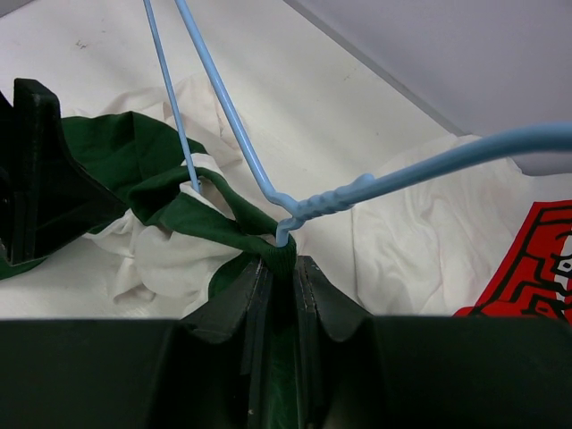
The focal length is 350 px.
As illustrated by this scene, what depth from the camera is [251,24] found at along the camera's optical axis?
0.536 metres

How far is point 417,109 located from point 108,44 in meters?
0.459

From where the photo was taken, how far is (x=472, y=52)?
0.475m

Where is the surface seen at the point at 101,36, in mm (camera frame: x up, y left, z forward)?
(241, 247, 475)

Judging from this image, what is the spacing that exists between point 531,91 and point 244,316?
1.795 feet

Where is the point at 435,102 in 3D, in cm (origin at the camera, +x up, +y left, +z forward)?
(17.8, -24.5, 56.2)

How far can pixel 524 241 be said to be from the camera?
469 millimetres

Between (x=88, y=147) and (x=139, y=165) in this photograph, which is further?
(x=88, y=147)

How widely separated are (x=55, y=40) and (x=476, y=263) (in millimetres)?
626

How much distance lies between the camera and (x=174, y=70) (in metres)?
0.480

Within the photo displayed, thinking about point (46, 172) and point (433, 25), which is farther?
point (433, 25)

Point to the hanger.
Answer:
[326, 206]

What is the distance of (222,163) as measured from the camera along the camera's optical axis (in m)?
0.441

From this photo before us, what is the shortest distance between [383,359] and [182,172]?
0.254m

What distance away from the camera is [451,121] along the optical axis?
22.20 inches

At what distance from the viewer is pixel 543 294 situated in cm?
41.3

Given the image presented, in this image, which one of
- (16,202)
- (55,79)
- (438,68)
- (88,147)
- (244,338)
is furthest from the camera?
(438,68)

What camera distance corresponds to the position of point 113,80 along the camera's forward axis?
0.456m
